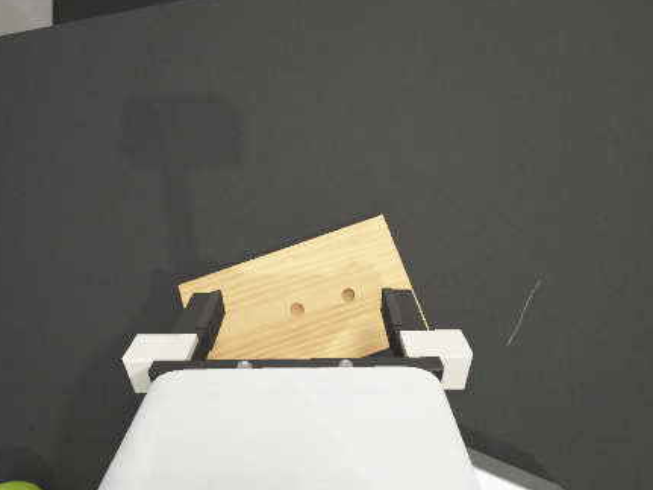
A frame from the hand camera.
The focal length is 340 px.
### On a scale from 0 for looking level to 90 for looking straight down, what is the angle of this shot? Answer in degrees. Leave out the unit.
79

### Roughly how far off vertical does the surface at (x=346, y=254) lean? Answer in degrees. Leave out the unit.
90

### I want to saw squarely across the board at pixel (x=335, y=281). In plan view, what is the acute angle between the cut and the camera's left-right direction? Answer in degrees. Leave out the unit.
74

